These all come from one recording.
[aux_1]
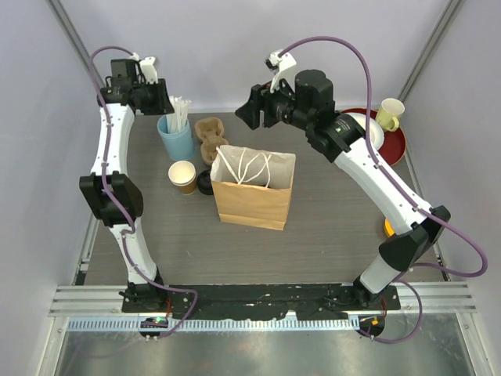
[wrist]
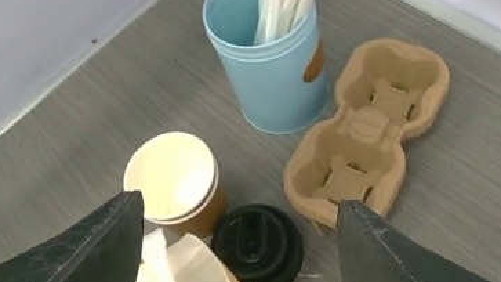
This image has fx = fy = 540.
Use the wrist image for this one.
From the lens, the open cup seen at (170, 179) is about 0.500 m away.
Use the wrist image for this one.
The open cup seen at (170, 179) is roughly 0.105 m across.
